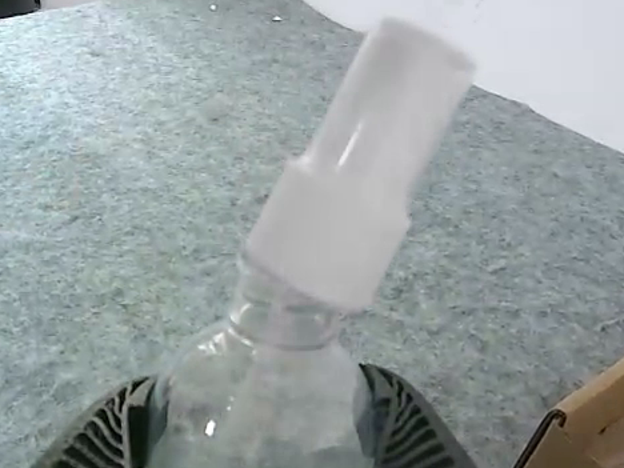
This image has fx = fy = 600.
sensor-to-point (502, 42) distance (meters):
0.48
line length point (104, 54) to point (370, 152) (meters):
0.39
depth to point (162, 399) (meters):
0.12
